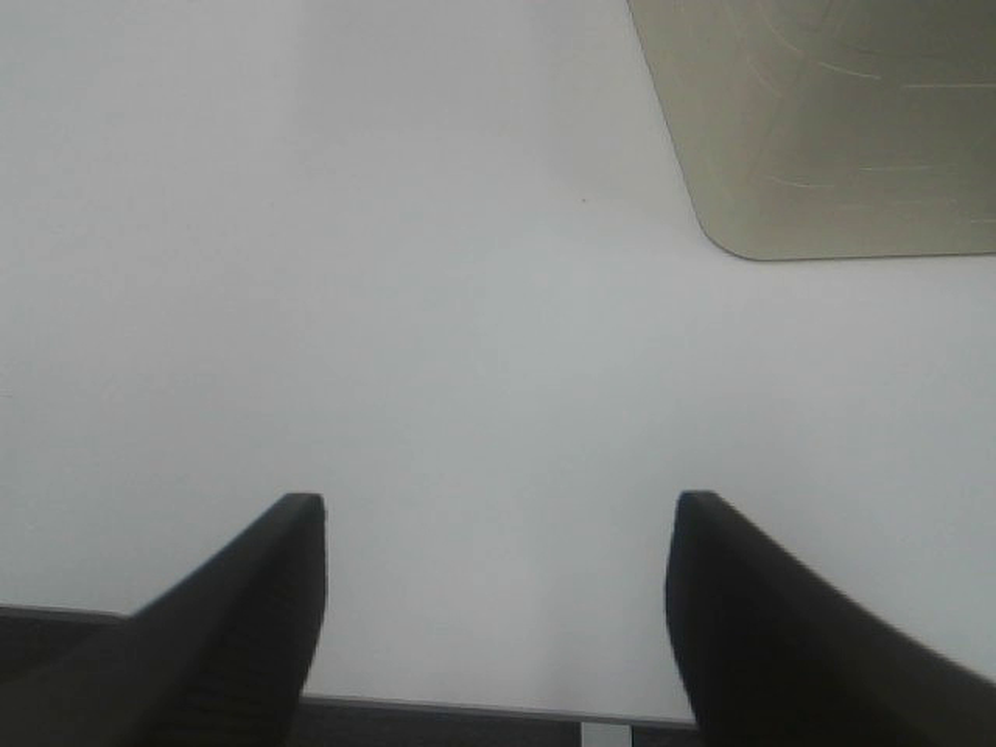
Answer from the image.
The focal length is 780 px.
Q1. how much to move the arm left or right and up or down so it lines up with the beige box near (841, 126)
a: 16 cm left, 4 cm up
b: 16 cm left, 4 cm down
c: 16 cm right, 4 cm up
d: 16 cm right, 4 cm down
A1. c

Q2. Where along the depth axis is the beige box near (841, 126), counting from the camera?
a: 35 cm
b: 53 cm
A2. a

